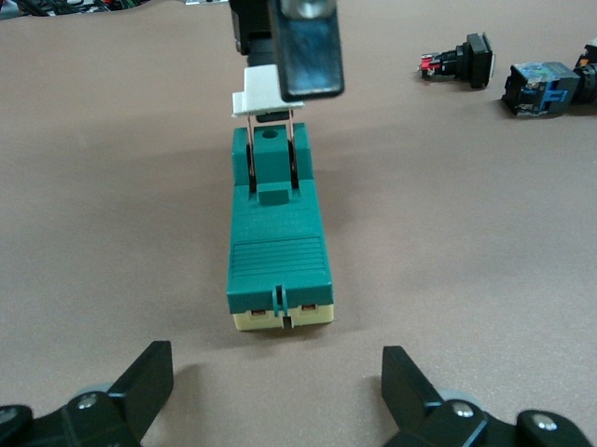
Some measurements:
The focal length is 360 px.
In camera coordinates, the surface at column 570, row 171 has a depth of 23.5 cm.
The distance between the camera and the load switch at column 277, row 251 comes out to 15.8 cm.
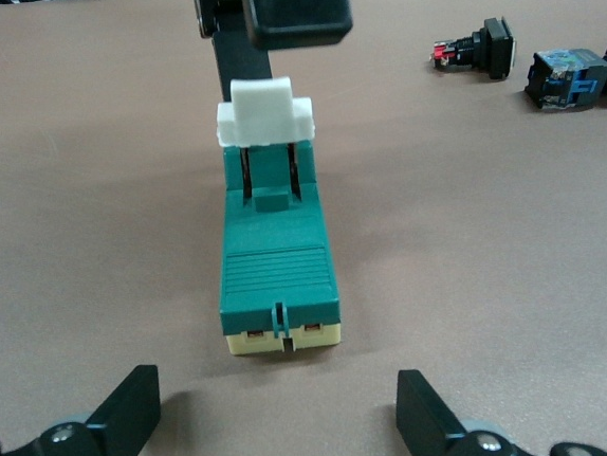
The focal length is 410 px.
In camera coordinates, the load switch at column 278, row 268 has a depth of 15.7 cm.
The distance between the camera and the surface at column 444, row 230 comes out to 21.0 cm.
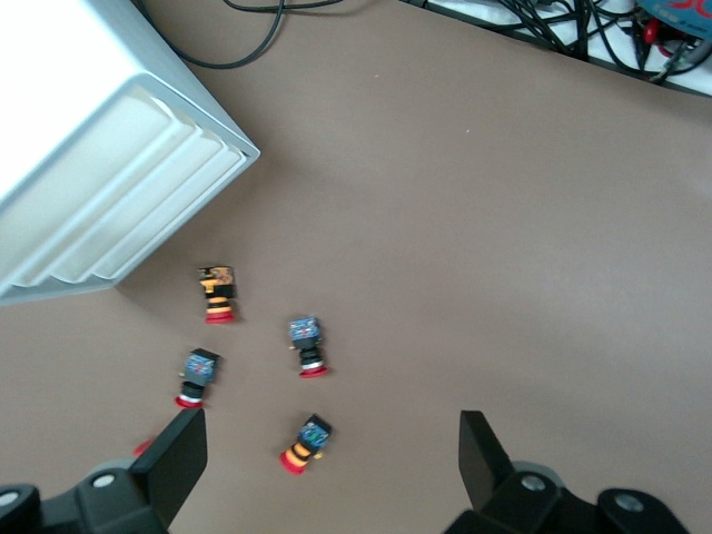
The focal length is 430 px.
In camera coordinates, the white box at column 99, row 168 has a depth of 35.8 cm.
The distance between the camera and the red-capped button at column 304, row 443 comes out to 57.5 cm.
